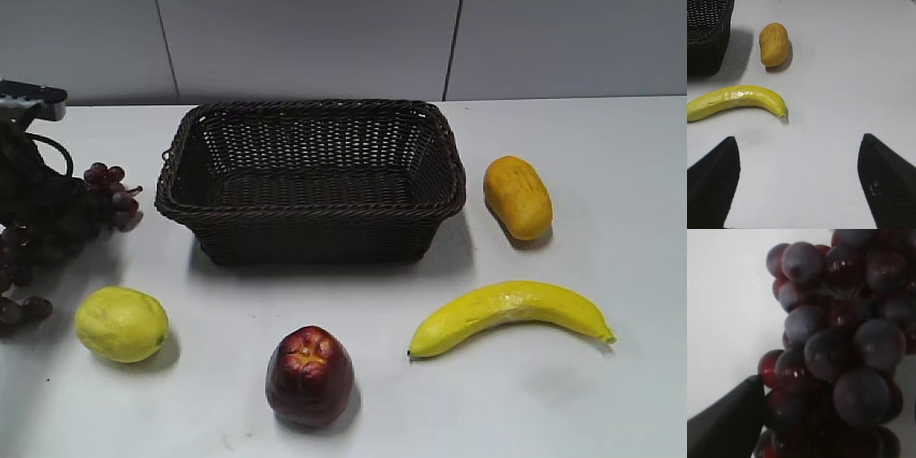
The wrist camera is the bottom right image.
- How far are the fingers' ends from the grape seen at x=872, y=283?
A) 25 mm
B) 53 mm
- B
